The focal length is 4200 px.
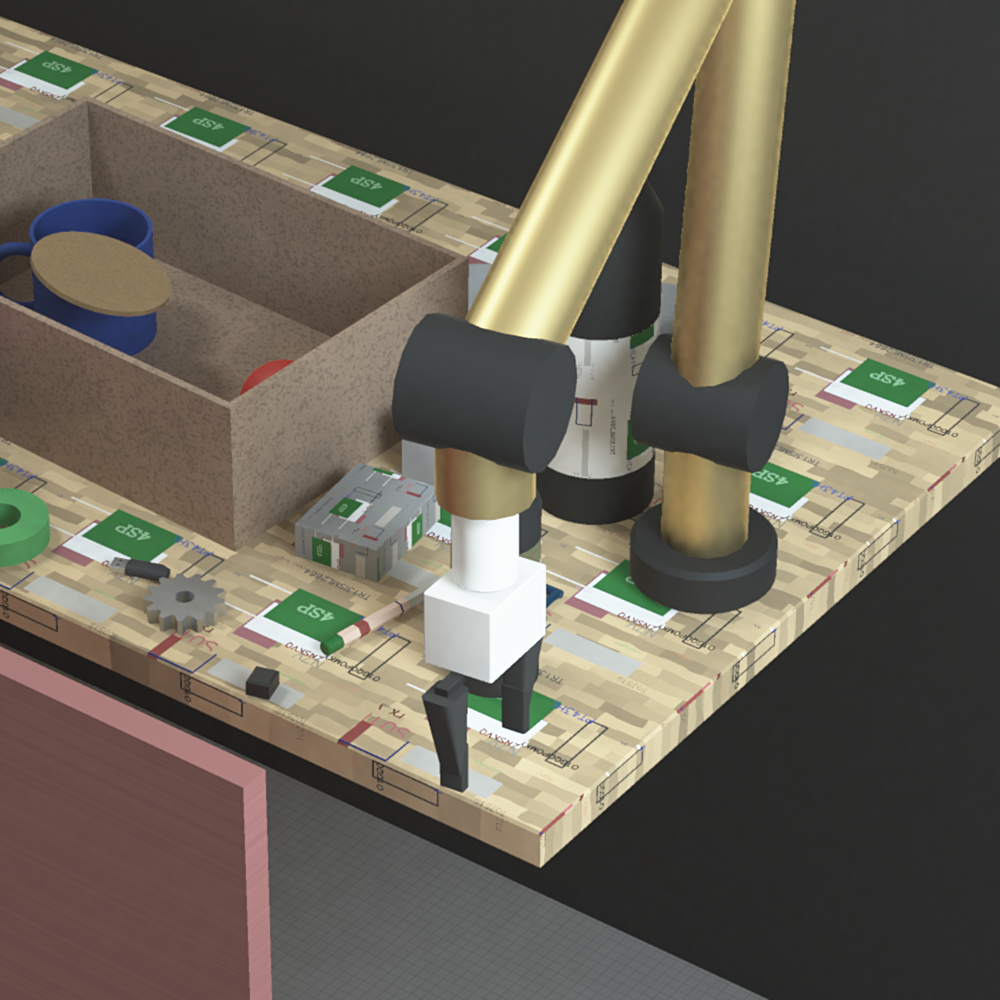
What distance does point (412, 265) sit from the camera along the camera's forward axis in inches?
121.57

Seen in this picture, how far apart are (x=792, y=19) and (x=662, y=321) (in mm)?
429

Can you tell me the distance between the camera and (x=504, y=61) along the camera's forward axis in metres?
3.417

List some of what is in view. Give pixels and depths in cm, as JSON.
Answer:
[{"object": "USB stick", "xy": [139, 568], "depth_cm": 292.2}, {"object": "pencil", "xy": [375, 620], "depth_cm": 287.3}]

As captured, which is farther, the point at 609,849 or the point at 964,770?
the point at 609,849

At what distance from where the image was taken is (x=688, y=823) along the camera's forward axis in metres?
3.711

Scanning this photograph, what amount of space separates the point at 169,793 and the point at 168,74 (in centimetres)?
138.1

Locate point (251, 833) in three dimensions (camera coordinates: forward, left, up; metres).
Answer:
(2.375, 0.140, -0.188)

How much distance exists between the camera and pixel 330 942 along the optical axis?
381.6cm

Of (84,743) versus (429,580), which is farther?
(429,580)

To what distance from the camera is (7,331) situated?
3009 mm

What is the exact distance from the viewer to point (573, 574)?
9.631ft

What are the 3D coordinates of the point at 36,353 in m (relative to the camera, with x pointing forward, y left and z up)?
(2.998, 0.331, 0.104)

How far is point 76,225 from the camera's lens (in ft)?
10.436

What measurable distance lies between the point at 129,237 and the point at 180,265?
3.39 inches

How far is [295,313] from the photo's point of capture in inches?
125.86

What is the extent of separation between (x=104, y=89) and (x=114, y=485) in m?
0.597

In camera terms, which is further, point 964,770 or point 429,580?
point 964,770
